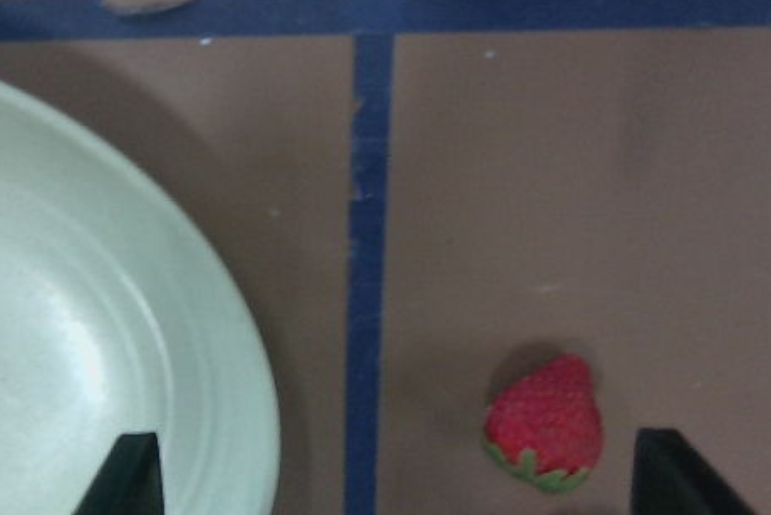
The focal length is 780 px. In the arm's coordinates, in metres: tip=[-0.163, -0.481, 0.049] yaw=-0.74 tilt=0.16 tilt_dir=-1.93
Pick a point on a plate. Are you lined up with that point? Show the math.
Plate: at (7, 302)
Where the gripper would land: (370, 320)
Error right in the picture ≈ -0.094 m
Error up in the picture ≈ 0.013 m
Picture right, in the arm's axes = (cos(yaw), sin(yaw)) = (cos(-0.74), sin(-0.74)) = (0.738, -0.674)
Picture up, in the arm's axes = (-sin(yaw), cos(yaw)) = (0.674, 0.738)
Move = error right * picture right + error up * picture up = -0.094 * (0.738, -0.674) + 0.013 * (0.674, 0.738) = (-0.061, 0.073) m
Goal = tip + move = (-0.163, -0.481) + (-0.061, 0.073) = (-0.224, -0.408) m
Length of the move = sqrt((-0.061)^2 + 0.073^2) = 0.095 m
Lined up (within 0.02 m)? 0.095 >= 0.02, so no
